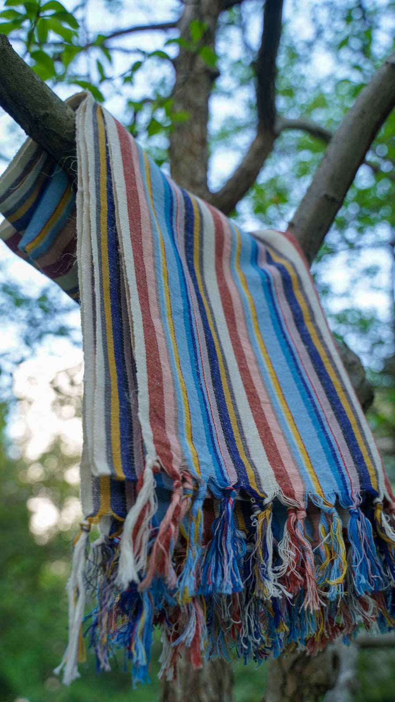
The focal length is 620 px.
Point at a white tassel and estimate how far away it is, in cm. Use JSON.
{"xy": [74, 608], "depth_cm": 47.2}
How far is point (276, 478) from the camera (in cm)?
58.5
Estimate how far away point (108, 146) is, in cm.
66.5
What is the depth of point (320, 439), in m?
0.665
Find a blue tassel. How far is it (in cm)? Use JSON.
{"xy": [191, 553], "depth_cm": 49.5}
